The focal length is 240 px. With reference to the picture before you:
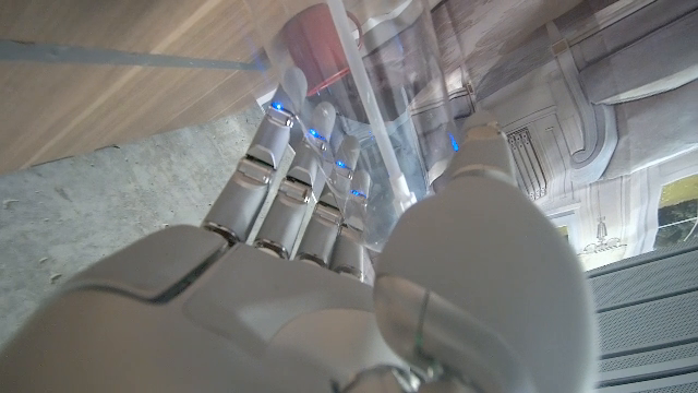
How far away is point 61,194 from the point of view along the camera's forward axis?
30.9 centimetres

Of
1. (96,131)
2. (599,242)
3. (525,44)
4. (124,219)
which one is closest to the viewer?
(96,131)

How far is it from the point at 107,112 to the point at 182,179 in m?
0.223

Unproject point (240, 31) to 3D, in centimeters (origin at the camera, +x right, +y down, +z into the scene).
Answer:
(-11.3, -17.3, 26.4)

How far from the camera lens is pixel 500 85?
0.611 m

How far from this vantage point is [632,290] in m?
1.233

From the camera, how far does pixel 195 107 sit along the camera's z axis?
0.429 meters

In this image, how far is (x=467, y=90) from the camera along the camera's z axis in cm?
64.7

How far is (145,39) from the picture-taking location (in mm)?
192

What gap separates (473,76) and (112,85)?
0.720m

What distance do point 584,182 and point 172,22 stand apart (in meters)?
0.850

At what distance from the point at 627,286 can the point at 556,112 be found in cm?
133.3

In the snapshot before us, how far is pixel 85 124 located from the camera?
266 millimetres

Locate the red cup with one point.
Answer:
(317, 27)

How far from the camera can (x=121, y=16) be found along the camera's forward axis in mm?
158

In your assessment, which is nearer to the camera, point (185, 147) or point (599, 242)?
point (185, 147)

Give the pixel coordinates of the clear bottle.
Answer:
[376,121]

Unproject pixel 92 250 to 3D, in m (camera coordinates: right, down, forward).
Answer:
(-0.329, 0.058, 0.315)

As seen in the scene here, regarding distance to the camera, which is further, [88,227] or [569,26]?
[569,26]
